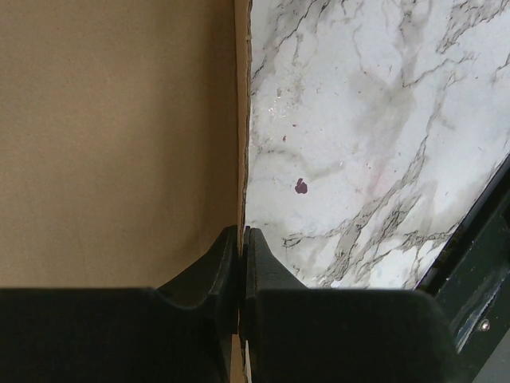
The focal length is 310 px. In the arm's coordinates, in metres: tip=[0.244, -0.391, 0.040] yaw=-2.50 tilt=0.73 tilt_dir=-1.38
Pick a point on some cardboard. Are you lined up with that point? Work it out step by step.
Cardboard: pixel (119, 117)
Where the gripper would land, going straight down: (230, 221)
Gap right in the picture: about -0.050 m
Gap up in the picture: about 0.055 m
Picture right, in the arm's axes = (cos(yaw), sin(yaw)) = (cos(-2.50), sin(-2.50)) = (-0.801, -0.598)
Picture up, in the arm's axes = (-sin(yaw), cos(yaw)) = (0.598, -0.801)
Move = gap right * picture right + gap up * picture up = -0.050 * (-0.801, -0.598) + 0.055 * (0.598, -0.801) = (0.073, -0.014) m
Goal = tip + move = (0.244, -0.391) + (0.073, -0.014) = (0.317, -0.405) m
Length of the move = sqrt(0.073^2 + (-0.014)^2) = 0.074 m
Lined up (within 0.02 m)? 0.074 >= 0.02, so no
